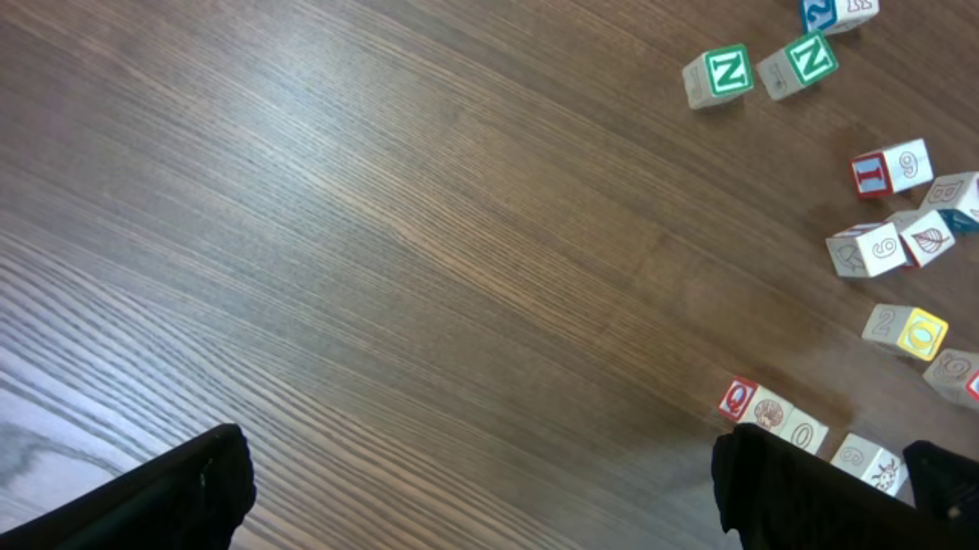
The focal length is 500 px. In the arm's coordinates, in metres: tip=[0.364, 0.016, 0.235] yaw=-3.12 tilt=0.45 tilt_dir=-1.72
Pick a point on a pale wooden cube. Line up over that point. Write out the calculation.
Pale wooden cube: at (865, 246)
Going straight down, the gripper lands at: (458, 319)
Error right in the image ≈ 0.273 m
Error up in the image ≈ 0.052 m
Image right, in the arm's axes = (cos(yaw), sin(yaw)) = (cos(-3.12), sin(-3.12)) = (-1.000, -0.022)
Image up, in the arm's axes = (-sin(yaw), cos(yaw)) = (0.022, -1.000)
Move = error right * image right + error up * image up = 0.273 * (-1.000, -0.022) + 0.052 * (0.022, -1.000) = (-0.272, -0.058) m
New position = tip + move = (0.364, 0.016) + (-0.272, -0.058) = (0.092, -0.042) m
Distance to move = sqrt((-0.272)^2 + (-0.058)^2) = 0.278 m
Lined up to begin with (within 0.02 m)? 0.278 >= 0.02, so no
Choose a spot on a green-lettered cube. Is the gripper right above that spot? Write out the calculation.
Green-lettered cube: at (719, 78)
Going straight down, the gripper lands at: (458, 319)
Error right in the image ≈ 0.168 m
Error up in the image ≈ 0.160 m
Image right, in the arm's axes = (cos(yaw), sin(yaw)) = (cos(-3.12), sin(-3.12)) = (-1.000, -0.022)
Image up, in the arm's axes = (-sin(yaw), cos(yaw)) = (0.022, -1.000)
Move = error right * image right + error up * image up = 0.168 * (-1.000, -0.022) + 0.160 * (0.022, -1.000) = (-0.164, -0.164) m
New position = tip + move = (0.364, 0.016) + (-0.164, -0.164) = (0.200, -0.148) m
Distance to move = sqrt((-0.164)^2 + (-0.164)^2) = 0.232 m
Lined up (within 0.02 m)? 0.232 >= 0.02, so no
